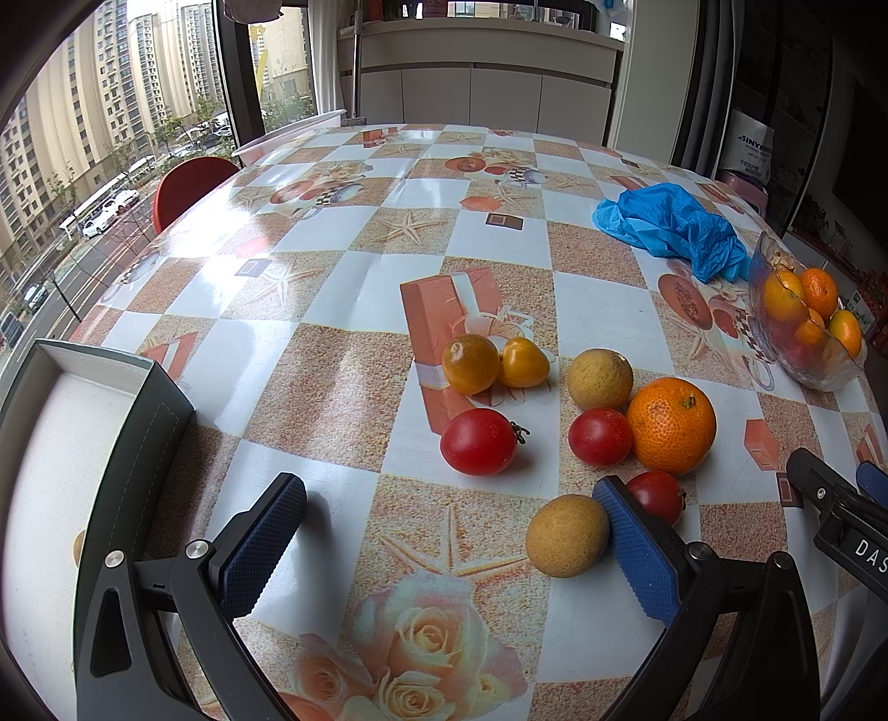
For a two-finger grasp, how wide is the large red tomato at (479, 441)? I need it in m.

0.024

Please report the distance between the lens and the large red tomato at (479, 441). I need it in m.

0.106

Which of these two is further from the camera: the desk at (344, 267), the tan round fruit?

desk

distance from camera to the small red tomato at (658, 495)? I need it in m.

0.093

